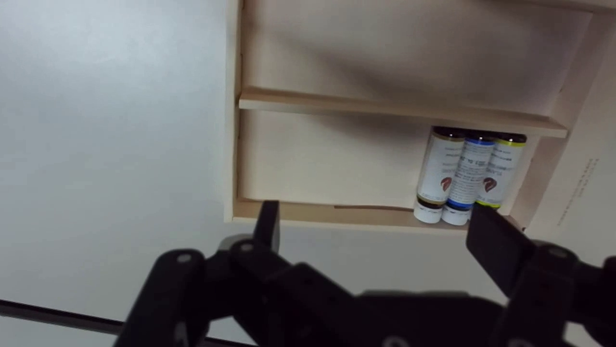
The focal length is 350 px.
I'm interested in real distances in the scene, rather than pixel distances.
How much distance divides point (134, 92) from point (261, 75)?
0.087 meters

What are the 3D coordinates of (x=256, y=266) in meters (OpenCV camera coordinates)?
(-0.016, 0.027, 0.106)

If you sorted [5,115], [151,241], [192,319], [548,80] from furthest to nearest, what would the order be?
[151,241] → [548,80] → [5,115] → [192,319]

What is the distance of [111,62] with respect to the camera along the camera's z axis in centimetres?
23.3

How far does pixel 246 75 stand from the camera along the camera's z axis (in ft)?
0.797

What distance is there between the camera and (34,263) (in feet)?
0.966

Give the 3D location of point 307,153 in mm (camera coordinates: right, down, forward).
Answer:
(-2, -17, 271)

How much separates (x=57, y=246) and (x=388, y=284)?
11.44 inches

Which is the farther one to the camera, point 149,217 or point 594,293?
point 149,217

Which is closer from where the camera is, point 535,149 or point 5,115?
point 5,115

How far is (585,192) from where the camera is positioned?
0.312 meters

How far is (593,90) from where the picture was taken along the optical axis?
9.91 inches

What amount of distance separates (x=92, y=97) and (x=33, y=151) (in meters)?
0.062

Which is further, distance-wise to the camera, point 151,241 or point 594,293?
point 151,241

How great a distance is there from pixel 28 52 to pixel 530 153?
1.215 feet

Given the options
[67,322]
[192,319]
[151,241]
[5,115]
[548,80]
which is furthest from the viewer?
[67,322]

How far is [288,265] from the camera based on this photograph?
104mm

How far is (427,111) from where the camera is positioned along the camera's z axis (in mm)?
262

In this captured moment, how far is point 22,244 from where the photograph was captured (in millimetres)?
285

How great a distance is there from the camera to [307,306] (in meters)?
0.083

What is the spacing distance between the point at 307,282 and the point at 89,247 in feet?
0.898

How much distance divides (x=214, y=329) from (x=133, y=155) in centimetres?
19.4

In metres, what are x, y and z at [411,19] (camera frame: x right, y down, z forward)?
(0.069, -0.105, 0.237)
